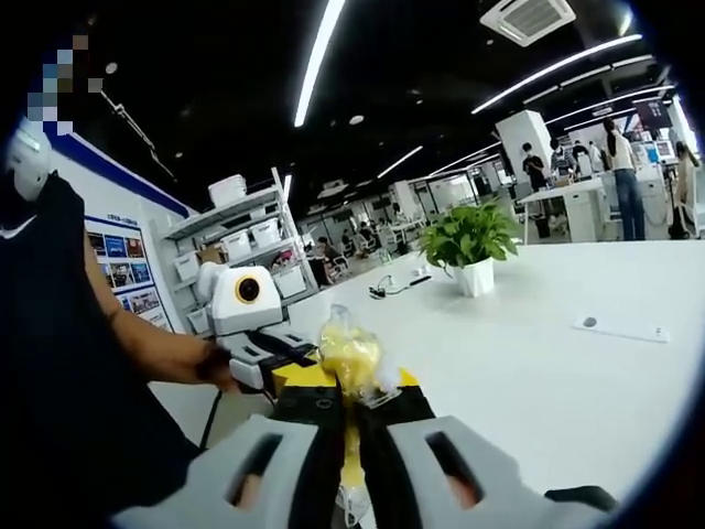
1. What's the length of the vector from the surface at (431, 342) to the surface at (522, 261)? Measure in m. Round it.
Just about 0.65 m.
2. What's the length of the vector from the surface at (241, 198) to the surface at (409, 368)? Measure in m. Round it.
Just about 2.17 m.
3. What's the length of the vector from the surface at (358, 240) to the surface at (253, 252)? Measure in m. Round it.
Just about 3.72 m.
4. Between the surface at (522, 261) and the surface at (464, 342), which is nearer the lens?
The surface at (464, 342).
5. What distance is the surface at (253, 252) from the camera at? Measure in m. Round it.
The depth is 2.08 m.
